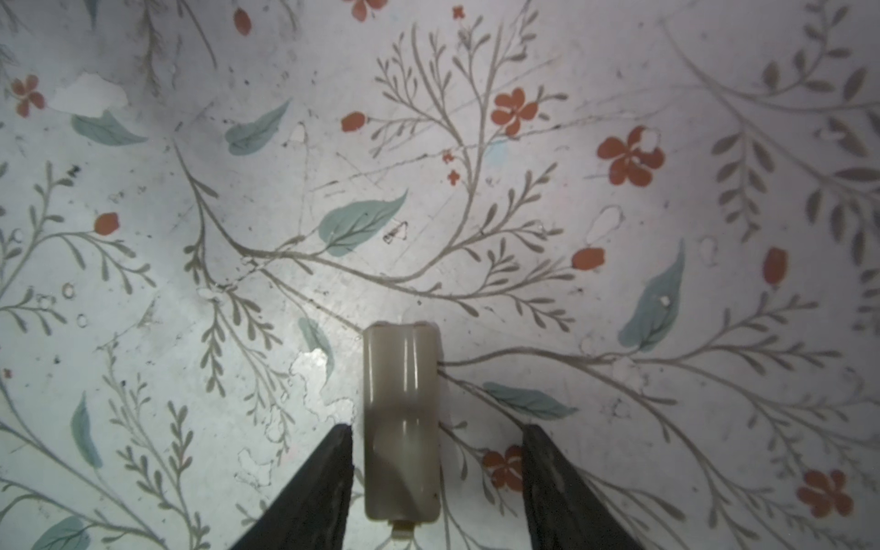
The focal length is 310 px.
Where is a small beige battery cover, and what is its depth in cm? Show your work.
Location: (401, 432)
Edge pixels: (364, 427), (437, 426)
Size in pixels = √((437 - 364)² + (427 - 426)²) = 73 px
Real size ≈ 2.2 cm
Depth = focal length · real size / size in pixels = 310 · 2.2 / 73 = 9.3 cm
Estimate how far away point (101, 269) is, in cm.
11.5
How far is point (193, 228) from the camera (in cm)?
10.9
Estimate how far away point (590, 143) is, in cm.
9.0
